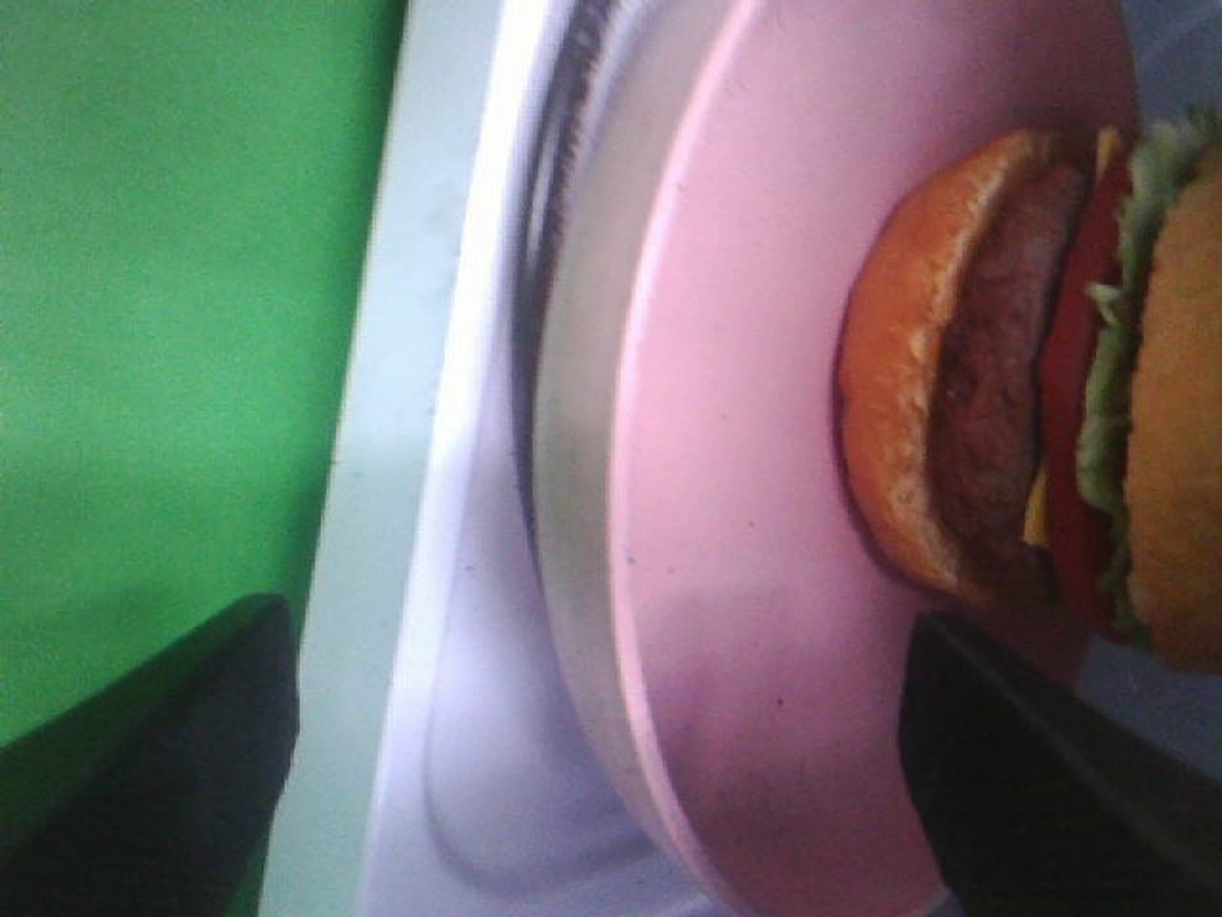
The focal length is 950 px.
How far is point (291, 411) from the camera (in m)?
0.170
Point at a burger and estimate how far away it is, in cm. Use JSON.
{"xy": [1028, 373], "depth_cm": 17.3}
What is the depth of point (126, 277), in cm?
15.0
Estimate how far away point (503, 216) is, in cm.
14.0
